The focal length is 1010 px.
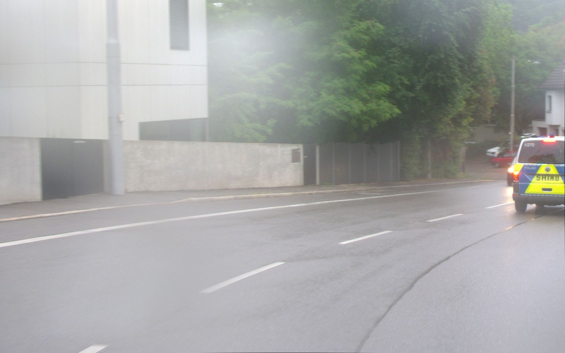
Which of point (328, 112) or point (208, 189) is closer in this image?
point (208, 189)

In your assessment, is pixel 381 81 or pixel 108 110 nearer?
pixel 108 110

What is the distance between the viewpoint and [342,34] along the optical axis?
3767cm

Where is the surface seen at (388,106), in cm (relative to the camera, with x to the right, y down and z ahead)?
(404, -248, 3776)

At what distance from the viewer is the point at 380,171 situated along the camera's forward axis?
142ft

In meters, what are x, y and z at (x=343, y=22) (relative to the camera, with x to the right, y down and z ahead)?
(2.36, -5.63, 37.98)

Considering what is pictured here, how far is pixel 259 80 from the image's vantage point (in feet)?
114

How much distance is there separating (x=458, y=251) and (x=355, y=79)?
865 inches

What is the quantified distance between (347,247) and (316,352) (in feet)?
26.6

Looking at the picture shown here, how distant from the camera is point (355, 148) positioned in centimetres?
4034

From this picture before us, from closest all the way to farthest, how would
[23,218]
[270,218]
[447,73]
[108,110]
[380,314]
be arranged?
[380,314] → [23,218] → [270,218] → [108,110] → [447,73]

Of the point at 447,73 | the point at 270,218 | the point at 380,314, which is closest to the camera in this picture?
the point at 380,314

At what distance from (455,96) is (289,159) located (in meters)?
10.4

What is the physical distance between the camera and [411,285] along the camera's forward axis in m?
12.2

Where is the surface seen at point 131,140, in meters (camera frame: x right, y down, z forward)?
(-3.66, -0.79, 24.62)

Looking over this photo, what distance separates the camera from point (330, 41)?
3820cm

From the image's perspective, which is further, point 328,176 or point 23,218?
point 328,176

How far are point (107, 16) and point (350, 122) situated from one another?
50.5 ft

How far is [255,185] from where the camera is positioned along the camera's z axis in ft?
104

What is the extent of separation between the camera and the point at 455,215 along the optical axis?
24.2 metres

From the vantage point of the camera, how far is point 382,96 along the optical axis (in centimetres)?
3809

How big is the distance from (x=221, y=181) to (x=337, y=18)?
1100 centimetres

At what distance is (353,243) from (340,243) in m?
0.29
